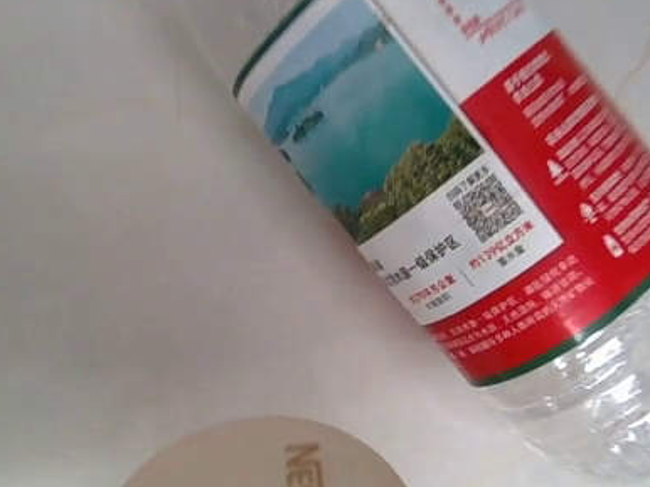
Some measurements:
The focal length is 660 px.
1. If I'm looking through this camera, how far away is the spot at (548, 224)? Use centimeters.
13.7
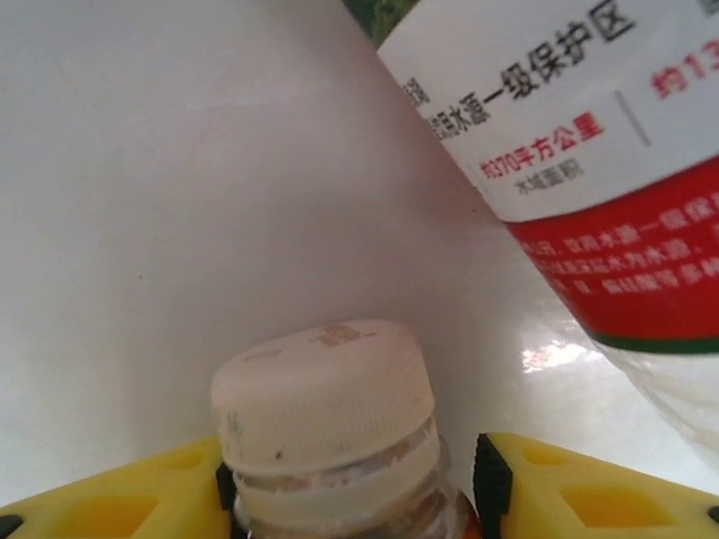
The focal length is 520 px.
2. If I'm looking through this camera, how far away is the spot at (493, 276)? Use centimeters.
9.3
